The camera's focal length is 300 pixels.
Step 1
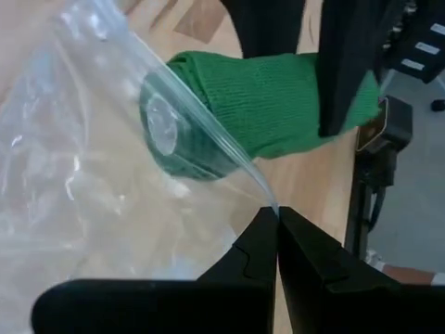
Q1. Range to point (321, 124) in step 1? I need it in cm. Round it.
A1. 12 cm

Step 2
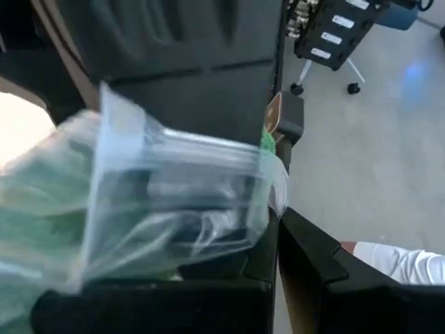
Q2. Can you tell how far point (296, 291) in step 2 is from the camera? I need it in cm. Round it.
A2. 8 cm

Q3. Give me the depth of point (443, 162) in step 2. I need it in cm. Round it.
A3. 150 cm

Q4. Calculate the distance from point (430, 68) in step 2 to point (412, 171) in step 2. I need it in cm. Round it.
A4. 99 cm

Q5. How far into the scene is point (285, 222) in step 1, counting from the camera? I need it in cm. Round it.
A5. 9 cm

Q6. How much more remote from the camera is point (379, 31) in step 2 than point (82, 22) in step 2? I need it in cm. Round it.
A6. 193 cm

